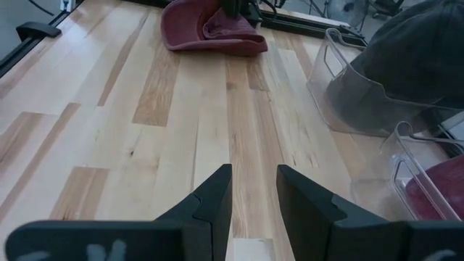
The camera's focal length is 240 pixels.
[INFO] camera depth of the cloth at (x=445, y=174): 11.0 in.
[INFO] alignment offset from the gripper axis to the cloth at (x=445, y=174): Right 9.7 in and down 3.6 in.
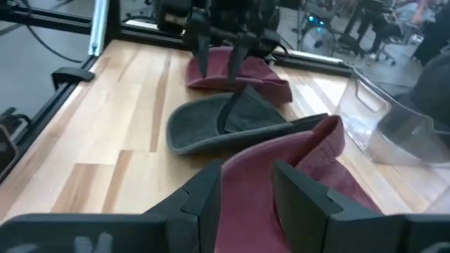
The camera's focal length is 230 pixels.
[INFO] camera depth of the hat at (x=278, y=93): 16.2 in.
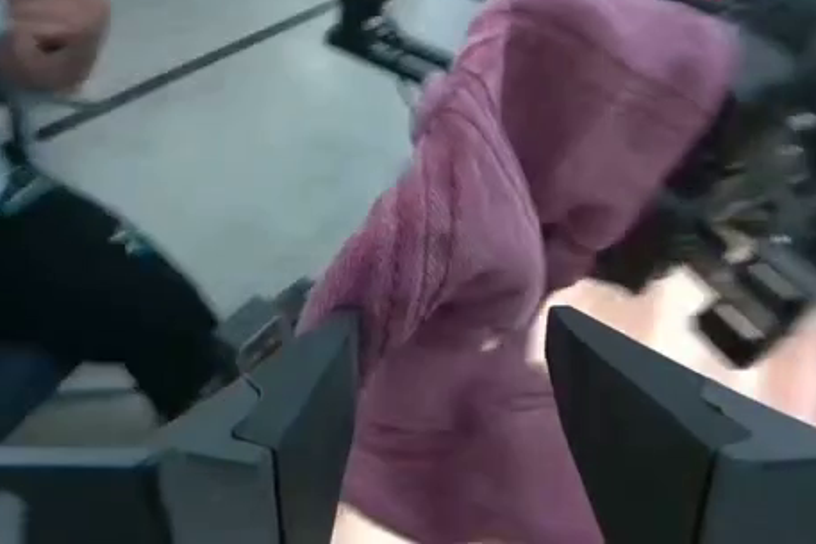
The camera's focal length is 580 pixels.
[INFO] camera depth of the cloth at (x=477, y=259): 4.8 in.
